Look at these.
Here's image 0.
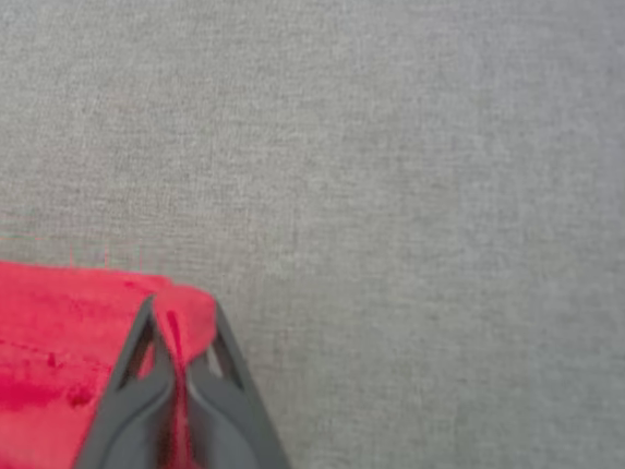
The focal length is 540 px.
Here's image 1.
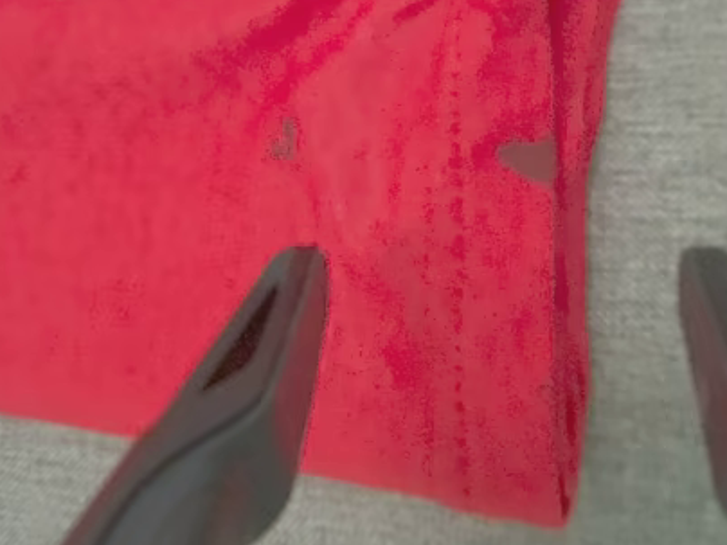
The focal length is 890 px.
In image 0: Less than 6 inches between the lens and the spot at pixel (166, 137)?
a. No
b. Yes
a
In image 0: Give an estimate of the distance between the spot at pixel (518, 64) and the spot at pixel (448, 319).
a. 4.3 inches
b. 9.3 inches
a
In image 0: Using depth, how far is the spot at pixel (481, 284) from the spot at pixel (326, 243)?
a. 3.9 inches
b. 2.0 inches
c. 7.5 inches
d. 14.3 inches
b
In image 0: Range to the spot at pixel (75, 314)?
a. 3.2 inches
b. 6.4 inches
b
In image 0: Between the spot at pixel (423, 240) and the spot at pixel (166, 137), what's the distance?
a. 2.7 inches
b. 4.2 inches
b
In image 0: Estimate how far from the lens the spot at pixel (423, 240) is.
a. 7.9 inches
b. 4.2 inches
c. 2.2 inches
a
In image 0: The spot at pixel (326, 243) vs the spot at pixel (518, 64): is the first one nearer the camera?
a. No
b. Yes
b
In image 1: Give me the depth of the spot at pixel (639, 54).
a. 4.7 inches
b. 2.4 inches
a
